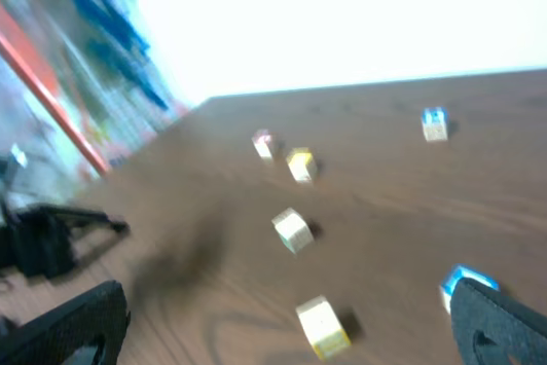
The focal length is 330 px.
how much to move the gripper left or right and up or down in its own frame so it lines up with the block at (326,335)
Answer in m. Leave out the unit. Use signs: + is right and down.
[0.035, 0.159]
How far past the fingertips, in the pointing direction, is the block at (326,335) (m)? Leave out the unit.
0.127
